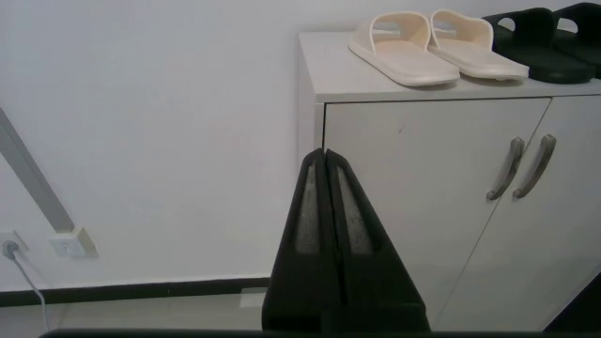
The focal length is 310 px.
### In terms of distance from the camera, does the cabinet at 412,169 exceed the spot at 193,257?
no

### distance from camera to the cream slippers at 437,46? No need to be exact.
41 centimetres

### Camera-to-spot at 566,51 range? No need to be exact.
40 centimetres

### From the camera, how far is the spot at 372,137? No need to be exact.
36 centimetres

